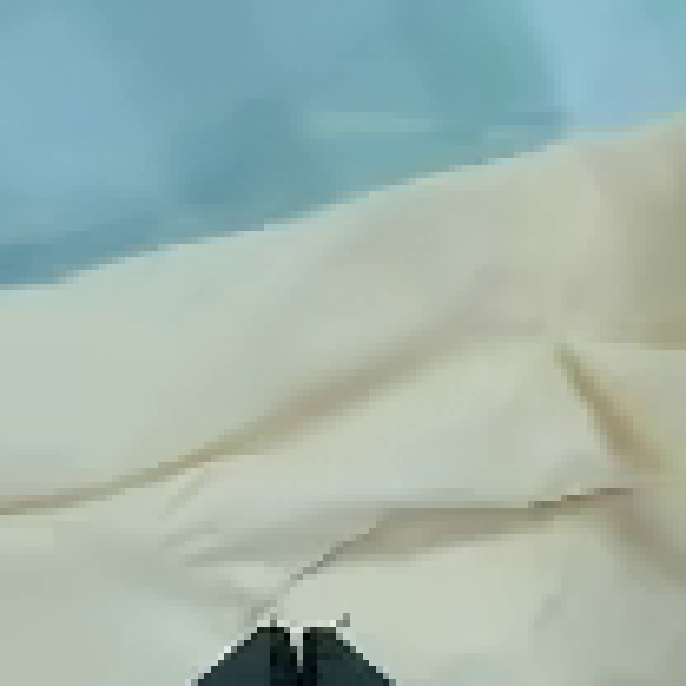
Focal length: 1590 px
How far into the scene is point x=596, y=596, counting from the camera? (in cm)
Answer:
44.1 cm.
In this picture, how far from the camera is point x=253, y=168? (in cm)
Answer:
38.5 cm.
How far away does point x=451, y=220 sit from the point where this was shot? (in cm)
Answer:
41.5 cm.
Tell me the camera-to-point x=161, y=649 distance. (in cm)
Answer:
37.7 cm.
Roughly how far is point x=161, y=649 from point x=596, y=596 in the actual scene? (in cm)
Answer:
13.1 cm.
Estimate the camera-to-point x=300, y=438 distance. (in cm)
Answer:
39.2 cm.
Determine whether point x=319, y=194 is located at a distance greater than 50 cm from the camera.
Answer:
No.
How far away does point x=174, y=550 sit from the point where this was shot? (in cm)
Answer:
37.7 cm.
